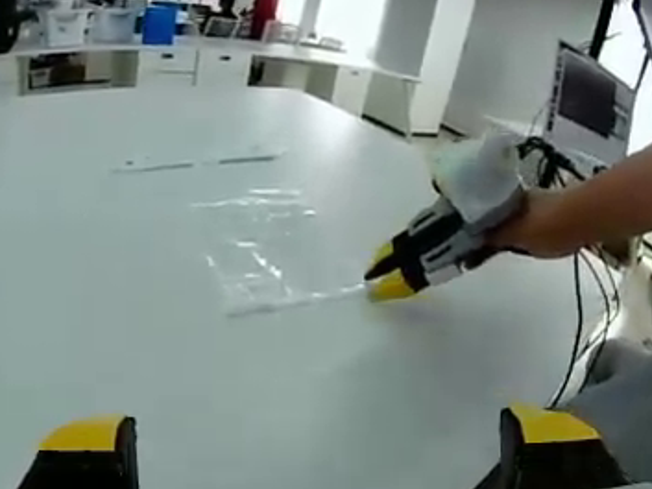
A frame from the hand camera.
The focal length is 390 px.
Between pixel [231, 74] and pixel [82, 135], the more distant from the lens is pixel [231, 74].
The estimated depth of pixel [543, 477] from the camera is 3 inches.
Given pixel [540, 395] and pixel [353, 482], the farther one from the lens is pixel [540, 395].
The camera sees pixel [566, 403] at a depth of 12 inches.
The distance from the camera to pixel [28, 274] is 12 inches.
